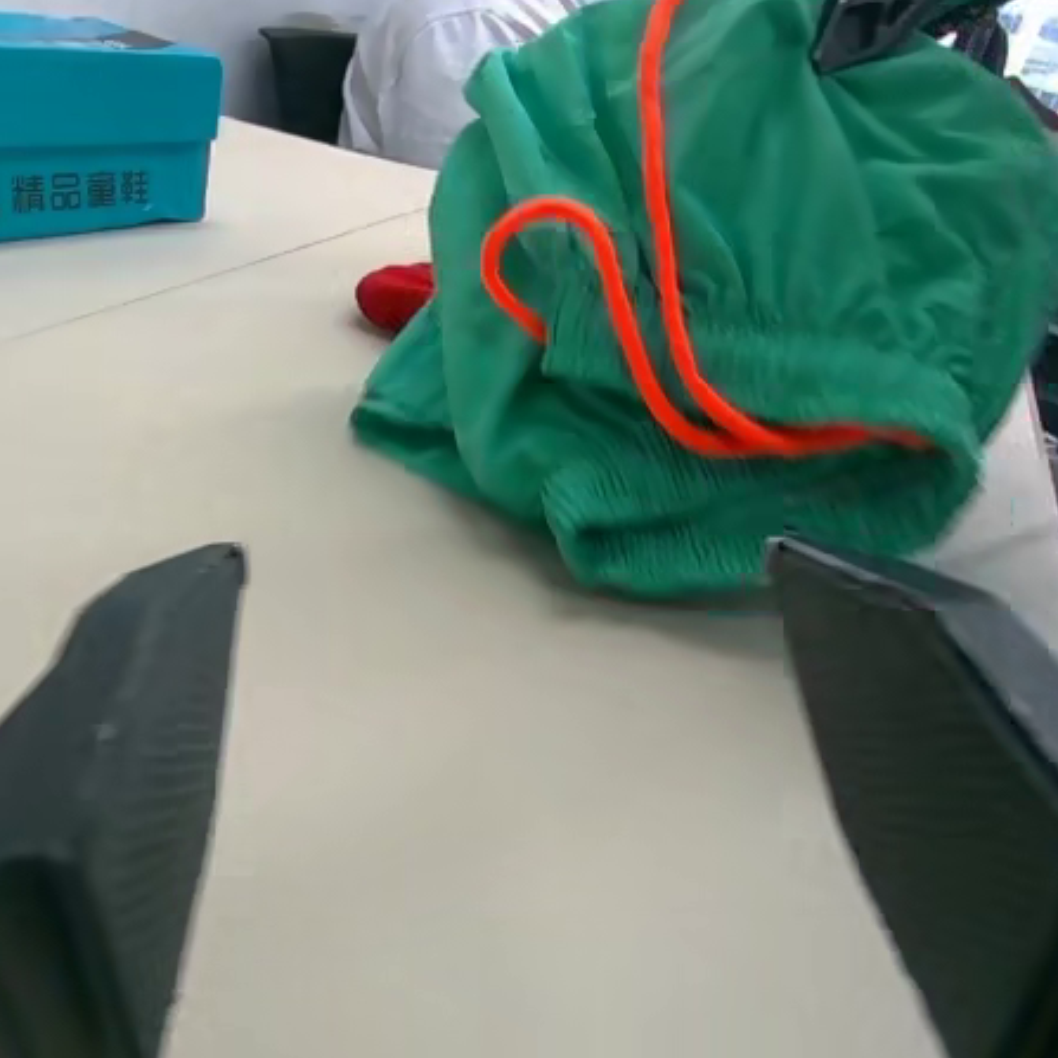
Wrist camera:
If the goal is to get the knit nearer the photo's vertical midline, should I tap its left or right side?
Right.
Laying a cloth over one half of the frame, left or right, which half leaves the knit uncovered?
Left.
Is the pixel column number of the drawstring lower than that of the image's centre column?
No.
